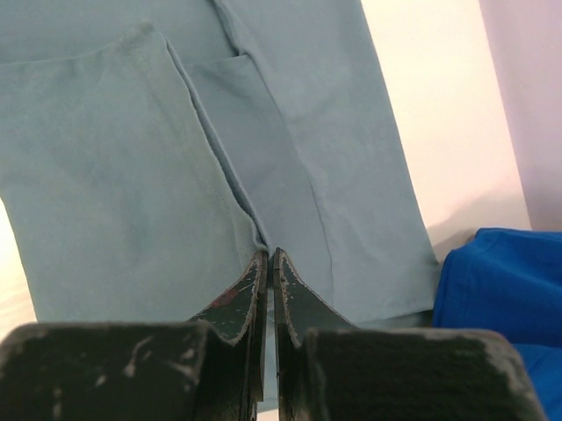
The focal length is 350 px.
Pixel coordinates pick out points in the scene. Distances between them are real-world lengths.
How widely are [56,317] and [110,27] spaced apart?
0.191m

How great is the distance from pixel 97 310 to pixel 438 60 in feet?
1.384

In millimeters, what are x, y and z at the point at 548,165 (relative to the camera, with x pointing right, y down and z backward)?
(355, -64, -451)

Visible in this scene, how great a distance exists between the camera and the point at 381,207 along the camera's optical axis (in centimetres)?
33.7

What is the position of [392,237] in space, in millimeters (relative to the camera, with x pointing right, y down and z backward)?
(110, 24, -341)

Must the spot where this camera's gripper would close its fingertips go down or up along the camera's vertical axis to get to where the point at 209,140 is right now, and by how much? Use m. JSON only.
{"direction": "up", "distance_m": 0.070}

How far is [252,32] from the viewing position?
0.916 feet

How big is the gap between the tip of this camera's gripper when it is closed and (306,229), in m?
0.147

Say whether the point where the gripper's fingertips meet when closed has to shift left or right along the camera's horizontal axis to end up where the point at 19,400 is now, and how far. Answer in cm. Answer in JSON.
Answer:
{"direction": "left", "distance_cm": 1.9}

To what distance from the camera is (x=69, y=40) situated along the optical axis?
21.7 cm

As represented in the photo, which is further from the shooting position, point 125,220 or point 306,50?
point 306,50

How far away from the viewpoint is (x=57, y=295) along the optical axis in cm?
20.7

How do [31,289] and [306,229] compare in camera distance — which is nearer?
[31,289]

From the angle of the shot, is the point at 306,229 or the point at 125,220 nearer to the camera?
the point at 125,220

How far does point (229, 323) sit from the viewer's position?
0.076m

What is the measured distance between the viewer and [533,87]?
43.8cm

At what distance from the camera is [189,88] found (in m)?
0.231

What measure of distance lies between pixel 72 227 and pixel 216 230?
0.090 m

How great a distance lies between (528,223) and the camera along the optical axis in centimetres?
47.0

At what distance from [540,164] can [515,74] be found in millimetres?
124

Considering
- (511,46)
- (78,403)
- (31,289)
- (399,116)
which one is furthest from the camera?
(511,46)

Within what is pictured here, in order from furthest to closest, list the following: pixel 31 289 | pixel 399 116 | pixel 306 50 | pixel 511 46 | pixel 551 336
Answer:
pixel 511 46 > pixel 399 116 > pixel 306 50 > pixel 551 336 > pixel 31 289

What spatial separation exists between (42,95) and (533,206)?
1.866 ft

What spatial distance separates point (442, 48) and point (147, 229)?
0.384 metres

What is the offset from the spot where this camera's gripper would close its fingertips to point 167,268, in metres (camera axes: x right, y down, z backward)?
(-0.073, 0.017, -0.083)

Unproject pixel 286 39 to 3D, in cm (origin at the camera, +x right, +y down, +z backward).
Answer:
(0.5, -15.1, -29.5)

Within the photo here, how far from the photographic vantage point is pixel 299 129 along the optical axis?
0.973 ft
